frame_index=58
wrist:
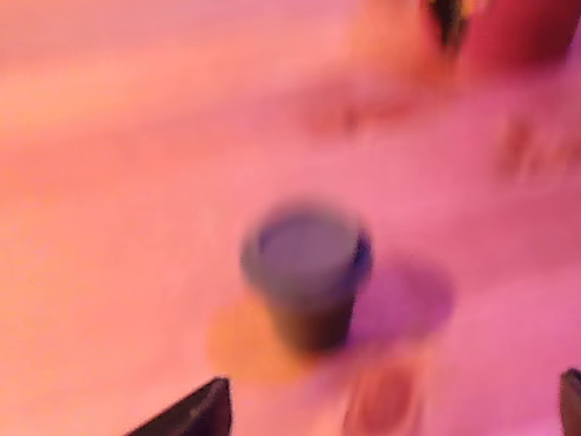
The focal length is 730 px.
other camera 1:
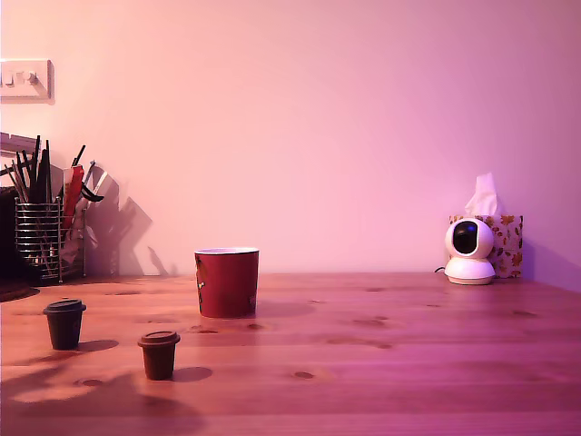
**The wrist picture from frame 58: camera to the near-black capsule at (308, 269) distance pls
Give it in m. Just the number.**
0.193

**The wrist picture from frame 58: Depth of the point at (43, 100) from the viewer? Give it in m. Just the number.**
0.327

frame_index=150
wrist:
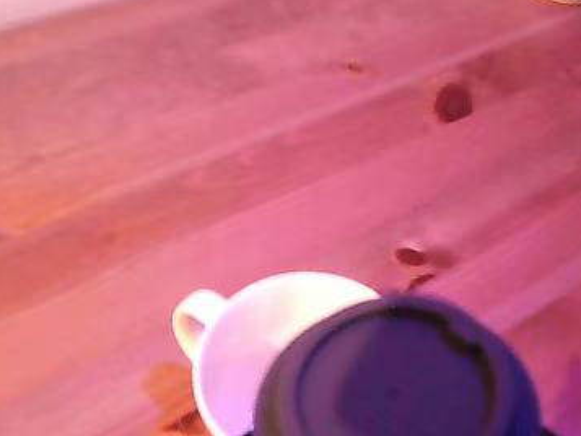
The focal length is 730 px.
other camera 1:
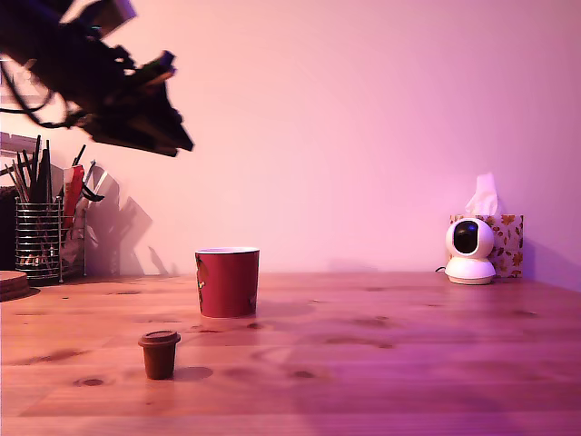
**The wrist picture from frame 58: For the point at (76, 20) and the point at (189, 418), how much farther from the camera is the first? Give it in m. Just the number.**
0.264

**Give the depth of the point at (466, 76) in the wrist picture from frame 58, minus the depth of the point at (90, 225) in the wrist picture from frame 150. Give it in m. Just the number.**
-0.087

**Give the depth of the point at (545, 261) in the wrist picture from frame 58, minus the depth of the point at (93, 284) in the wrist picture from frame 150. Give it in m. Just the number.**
-0.140

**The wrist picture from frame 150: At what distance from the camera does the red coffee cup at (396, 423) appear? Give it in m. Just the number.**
0.081

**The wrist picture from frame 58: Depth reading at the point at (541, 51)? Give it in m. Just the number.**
0.308

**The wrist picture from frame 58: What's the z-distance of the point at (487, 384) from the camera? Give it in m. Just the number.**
0.213

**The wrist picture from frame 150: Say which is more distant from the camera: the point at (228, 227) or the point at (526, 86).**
point at (526, 86)

